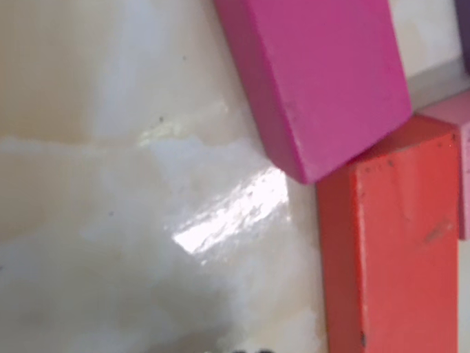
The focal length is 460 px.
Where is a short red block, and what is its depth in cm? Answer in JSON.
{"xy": [387, 201], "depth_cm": 9.5}
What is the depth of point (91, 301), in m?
0.087
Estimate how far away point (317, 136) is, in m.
0.085
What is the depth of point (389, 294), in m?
0.100
